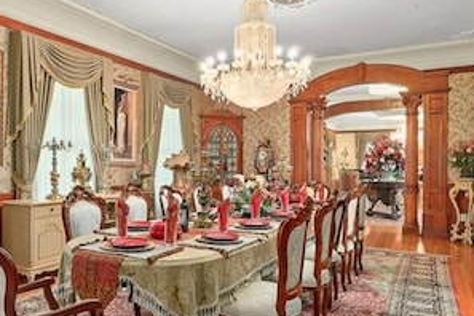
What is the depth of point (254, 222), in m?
3.559
